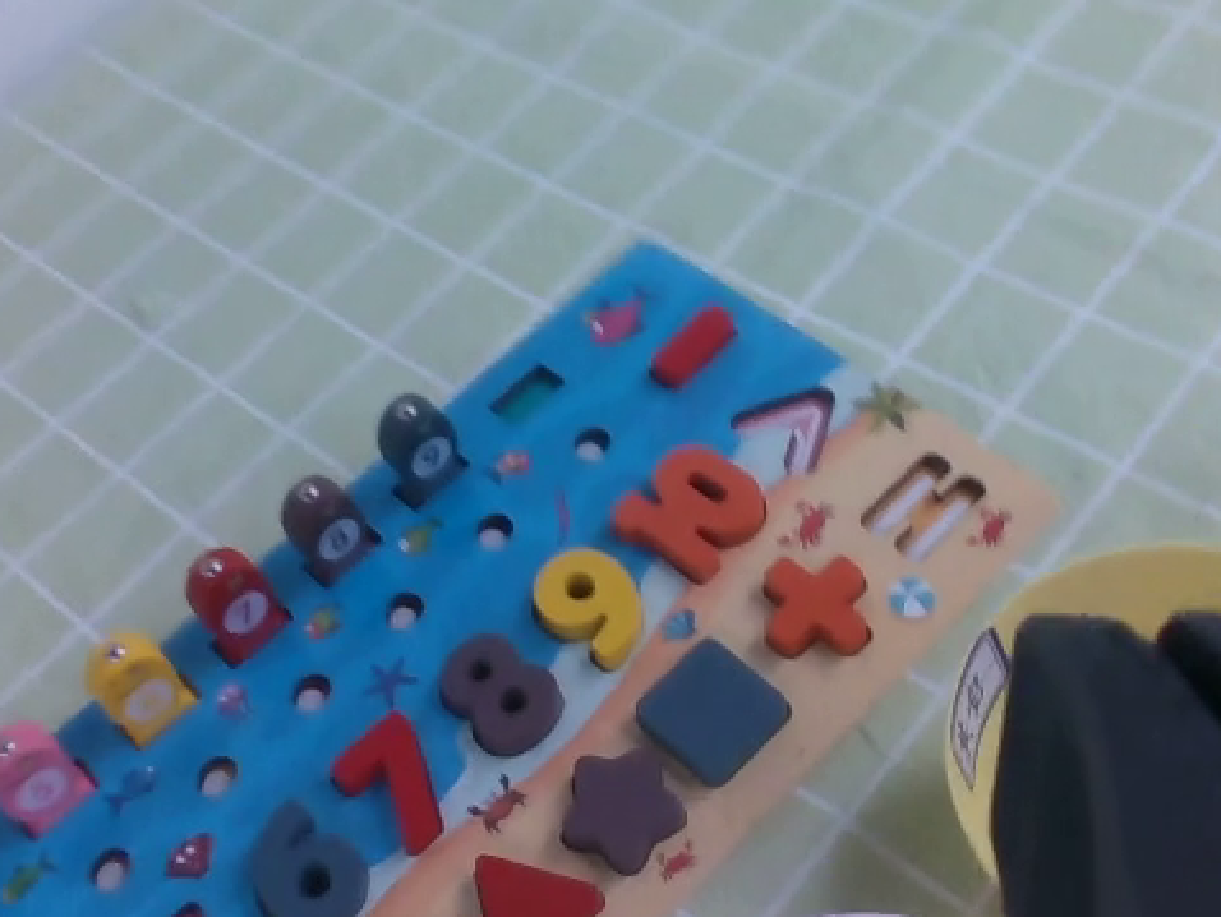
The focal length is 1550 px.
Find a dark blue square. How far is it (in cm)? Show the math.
Location: (711, 708)
Opposite edges: (670, 670), (755, 755)
Apparent size = sqrt((755 - 670)^2 + (755 - 670)^2) = 120 px
True size: about 3.4 cm
Distance = focal length * true size / apparent size = 1550 * 3.4 / 120 = 43.9 cm
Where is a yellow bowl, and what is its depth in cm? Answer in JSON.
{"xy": [1137, 586], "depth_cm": 40.9}
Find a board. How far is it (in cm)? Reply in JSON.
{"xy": [655, 560], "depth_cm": 48.2}
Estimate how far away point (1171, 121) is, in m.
0.559
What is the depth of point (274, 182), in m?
0.637
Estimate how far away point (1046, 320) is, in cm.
51.5
